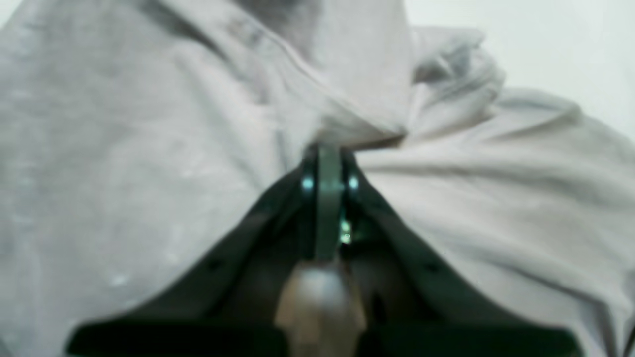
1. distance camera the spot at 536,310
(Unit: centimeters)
13.3 centimeters.
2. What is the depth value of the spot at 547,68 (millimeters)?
143 millimeters.
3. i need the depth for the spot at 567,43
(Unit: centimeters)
14.4 centimeters.
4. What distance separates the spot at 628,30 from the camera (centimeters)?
14.7 centimeters.
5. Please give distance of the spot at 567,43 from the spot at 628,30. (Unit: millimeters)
40 millimeters.
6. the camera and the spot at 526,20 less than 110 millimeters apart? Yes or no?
No.
